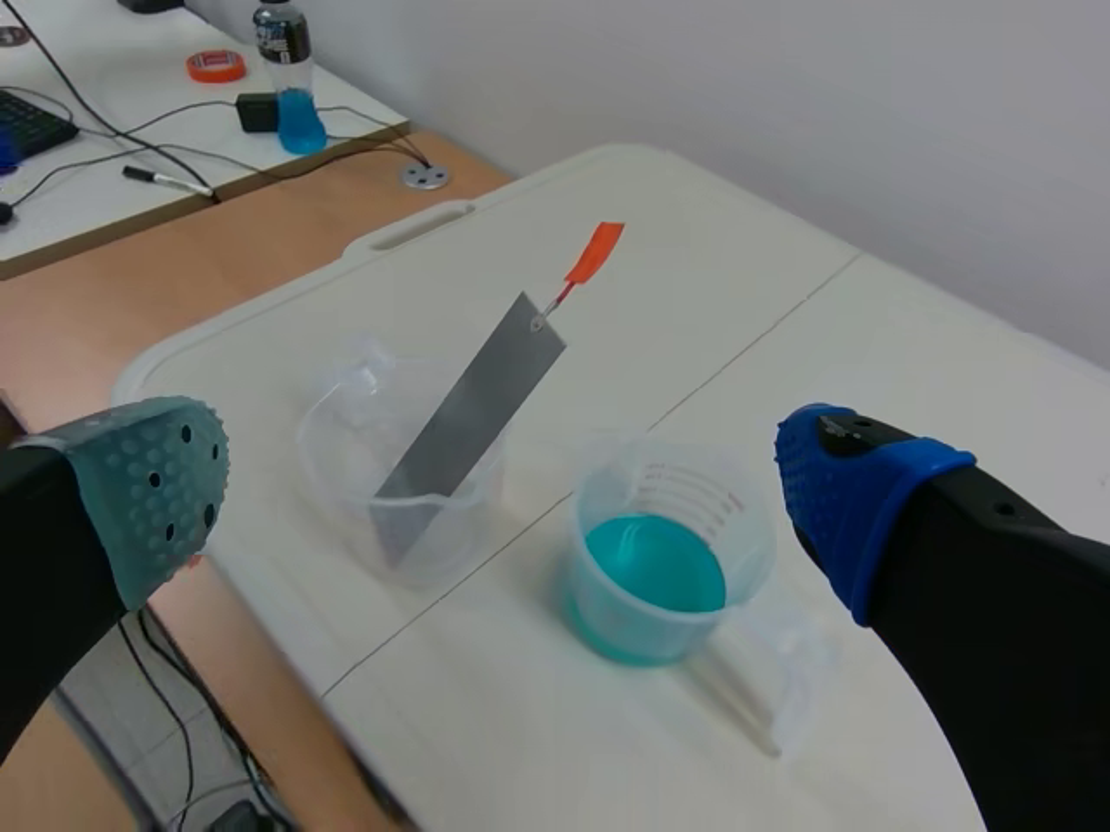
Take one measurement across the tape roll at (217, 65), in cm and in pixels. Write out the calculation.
Actual size ≈ 9.5 cm
Opposite edges: (186, 69), (245, 64)
Size in the image = √((245 - 186)² + (69 - 64)²) = 59 px
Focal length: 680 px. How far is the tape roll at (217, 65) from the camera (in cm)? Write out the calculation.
Distance = focal length · actual size / size in the image = 680 · 9.5 / 59 = 109.5 cm
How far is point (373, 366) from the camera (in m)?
0.341
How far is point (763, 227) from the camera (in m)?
0.613
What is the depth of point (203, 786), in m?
1.090
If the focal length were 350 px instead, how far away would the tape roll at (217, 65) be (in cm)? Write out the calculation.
Distance = focal length · actual size / size in the image = 350 · 9.5 / 59 = 56.4 cm
